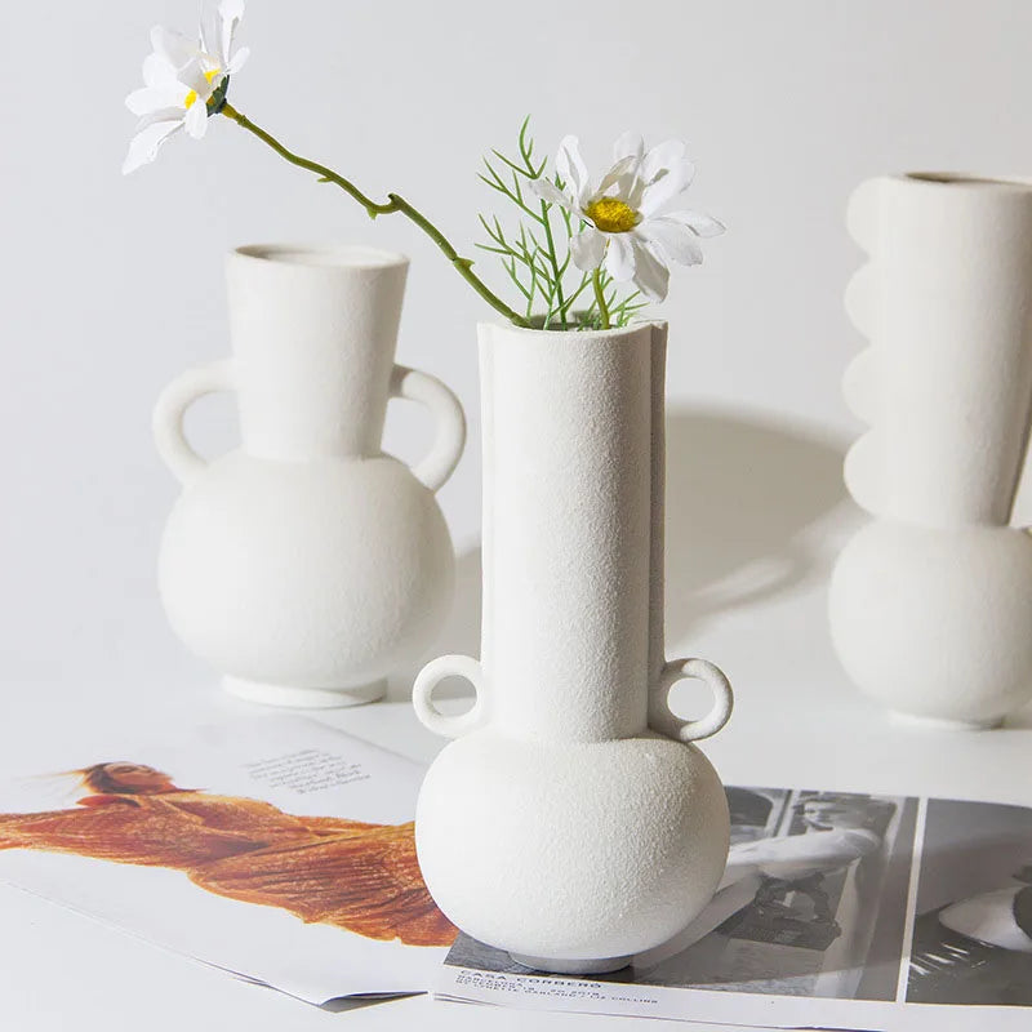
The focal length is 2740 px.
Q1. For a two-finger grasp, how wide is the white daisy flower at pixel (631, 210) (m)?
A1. Approximately 0.055 m.

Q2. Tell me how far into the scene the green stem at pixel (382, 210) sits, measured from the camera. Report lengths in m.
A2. 0.846 m.

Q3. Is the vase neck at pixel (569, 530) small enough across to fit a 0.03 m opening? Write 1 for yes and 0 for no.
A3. 0

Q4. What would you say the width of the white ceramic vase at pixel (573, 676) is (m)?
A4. Best guess: 0.095 m.

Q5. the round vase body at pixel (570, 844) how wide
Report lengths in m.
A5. It's about 0.098 m across.

